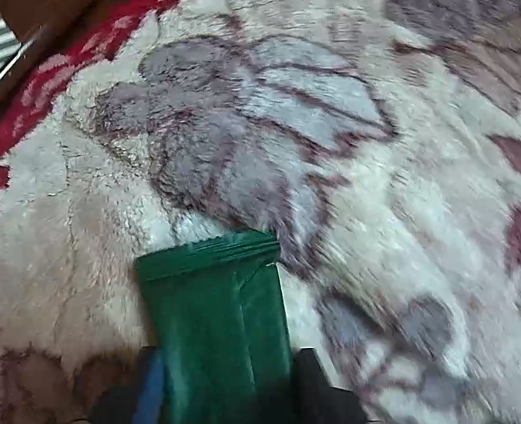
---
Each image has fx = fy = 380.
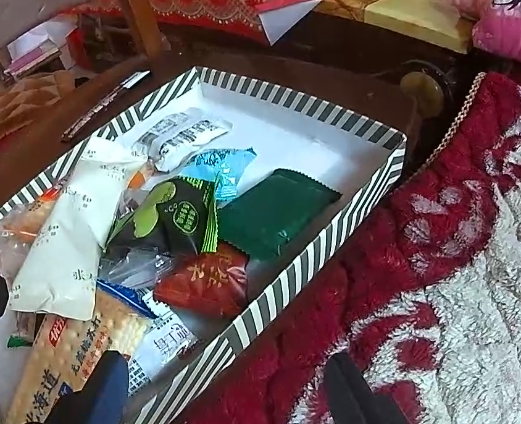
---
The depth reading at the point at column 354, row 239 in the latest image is 272 mm.
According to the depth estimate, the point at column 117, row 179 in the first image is 158 mm from the camera.
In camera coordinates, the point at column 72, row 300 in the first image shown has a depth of 138 mm.
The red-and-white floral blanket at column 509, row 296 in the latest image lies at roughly 207 mm from the camera.
